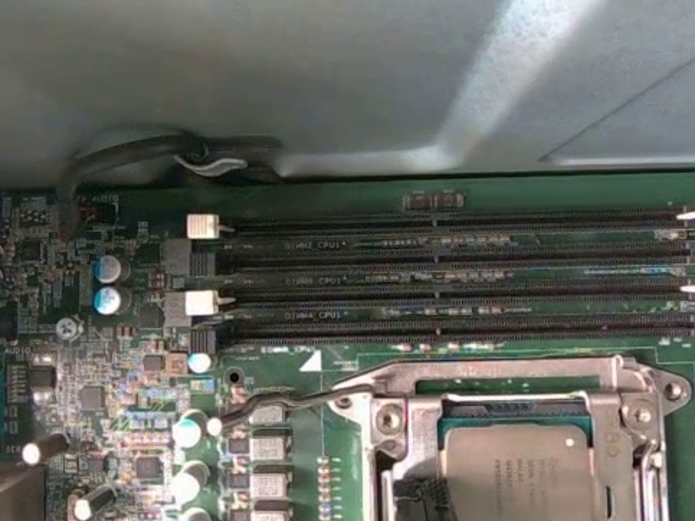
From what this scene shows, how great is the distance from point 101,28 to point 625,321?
150 millimetres

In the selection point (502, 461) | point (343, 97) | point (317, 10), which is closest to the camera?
point (317, 10)

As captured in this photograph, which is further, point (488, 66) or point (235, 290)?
point (235, 290)

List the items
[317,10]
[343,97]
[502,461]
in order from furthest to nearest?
[502,461] → [343,97] → [317,10]

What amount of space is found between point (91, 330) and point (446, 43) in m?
0.138

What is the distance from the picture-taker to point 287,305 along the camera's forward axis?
0.167 metres

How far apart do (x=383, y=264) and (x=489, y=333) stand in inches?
1.43

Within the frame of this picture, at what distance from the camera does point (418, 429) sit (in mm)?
159

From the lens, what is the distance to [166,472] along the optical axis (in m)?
0.169

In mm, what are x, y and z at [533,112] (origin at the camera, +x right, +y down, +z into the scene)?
(36, -29, 109)

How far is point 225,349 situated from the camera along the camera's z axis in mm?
168

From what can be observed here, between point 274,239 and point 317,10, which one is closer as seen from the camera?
point 317,10

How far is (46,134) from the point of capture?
0.120m

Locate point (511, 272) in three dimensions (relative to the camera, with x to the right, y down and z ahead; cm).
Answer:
(4.7, 0.3, 16.4)

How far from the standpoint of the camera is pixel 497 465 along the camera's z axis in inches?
6.16

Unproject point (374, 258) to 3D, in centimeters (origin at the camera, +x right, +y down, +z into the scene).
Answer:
(0.8, -0.1, 16.6)

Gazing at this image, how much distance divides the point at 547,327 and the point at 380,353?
48 mm

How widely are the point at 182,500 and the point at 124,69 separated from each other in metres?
0.122

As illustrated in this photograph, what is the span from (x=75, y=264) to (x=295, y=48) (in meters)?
0.119

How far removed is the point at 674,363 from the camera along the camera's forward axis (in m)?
0.164

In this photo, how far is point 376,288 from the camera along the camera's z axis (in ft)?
0.545

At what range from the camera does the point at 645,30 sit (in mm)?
72
